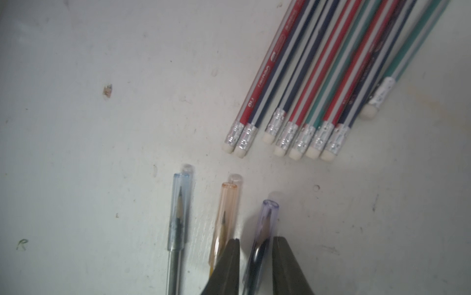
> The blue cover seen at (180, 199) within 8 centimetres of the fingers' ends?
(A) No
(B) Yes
B
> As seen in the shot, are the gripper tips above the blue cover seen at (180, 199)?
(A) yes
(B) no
B
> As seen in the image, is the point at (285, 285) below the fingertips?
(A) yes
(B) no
A
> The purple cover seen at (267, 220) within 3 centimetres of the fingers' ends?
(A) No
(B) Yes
B
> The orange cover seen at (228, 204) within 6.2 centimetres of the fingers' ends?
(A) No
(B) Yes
B
